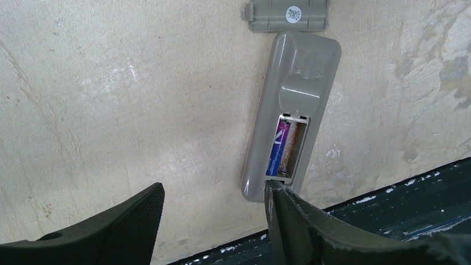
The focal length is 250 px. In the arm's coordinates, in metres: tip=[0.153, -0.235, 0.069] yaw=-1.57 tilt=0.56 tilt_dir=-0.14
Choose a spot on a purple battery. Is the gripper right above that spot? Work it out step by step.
Purple battery: pixel (283, 126)
Going straight down, the gripper lands at: (213, 151)
Gap right in the picture ≈ 0.050 m
Gap up in the picture ≈ 0.025 m
Picture right, in the arm's axes = (cos(yaw), sin(yaw)) = (cos(-1.57), sin(-1.57)) = (0.001, -1.000)
Picture up, in the arm's axes = (-sin(yaw), cos(yaw)) = (1.000, 0.001)
Move = gap right × picture right + gap up × picture up = 0.050 × (0.001, -1.000) + 0.025 × (1.000, 0.001) = (0.025, -0.050) m
Target = tip + move = (0.153, -0.235) + (0.025, -0.050) = (0.178, -0.285) m
Distance to move = √(0.025² + (-0.050)²) = 0.056 m
Lined up (within 0.02 m)? 0.056 ≥ 0.02, so no
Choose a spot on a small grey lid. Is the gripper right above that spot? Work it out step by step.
Small grey lid: pixel (273, 16)
Going straight down, the gripper lands at: (213, 151)
Gap right in the picture ≈ 0.042 m
Gap up in the picture ≈ 0.101 m
Picture right, in the arm's axes = (cos(yaw), sin(yaw)) = (cos(-1.57), sin(-1.57)) = (0.001, -1.000)
Picture up, in the arm's axes = (-sin(yaw), cos(yaw)) = (1.000, 0.001)
Move = gap right × picture right + gap up × picture up = 0.042 × (0.001, -1.000) + 0.101 × (1.000, 0.001) = (0.101, -0.042) m
Target = tip + move = (0.153, -0.235) + (0.101, -0.042) = (0.254, -0.277) m
Distance to move = √(0.101² + (-0.042)²) = 0.109 m
Lined up (within 0.02 m)? 0.109 ≥ 0.02, so no
